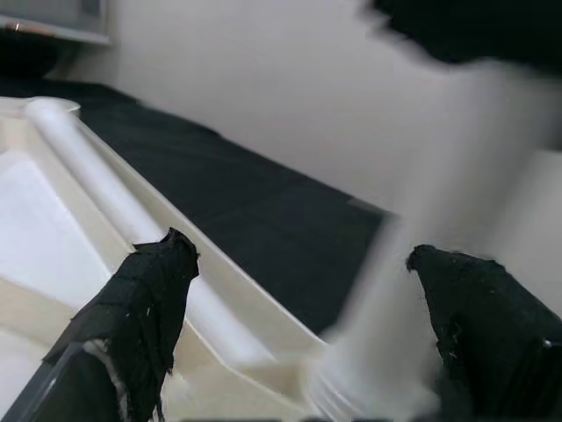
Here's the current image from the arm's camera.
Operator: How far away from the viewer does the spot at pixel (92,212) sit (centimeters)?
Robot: 26.1
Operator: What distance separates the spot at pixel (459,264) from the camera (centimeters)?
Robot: 8.4
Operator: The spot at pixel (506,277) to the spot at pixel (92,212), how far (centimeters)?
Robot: 26.4
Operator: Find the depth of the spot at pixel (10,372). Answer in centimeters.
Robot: 16.1
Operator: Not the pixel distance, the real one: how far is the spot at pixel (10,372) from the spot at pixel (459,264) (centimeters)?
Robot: 19.2
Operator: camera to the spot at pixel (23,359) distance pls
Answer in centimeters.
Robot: 16.8
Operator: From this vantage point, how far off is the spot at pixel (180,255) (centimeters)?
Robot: 9.3
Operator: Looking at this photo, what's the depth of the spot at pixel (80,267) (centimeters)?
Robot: 21.7
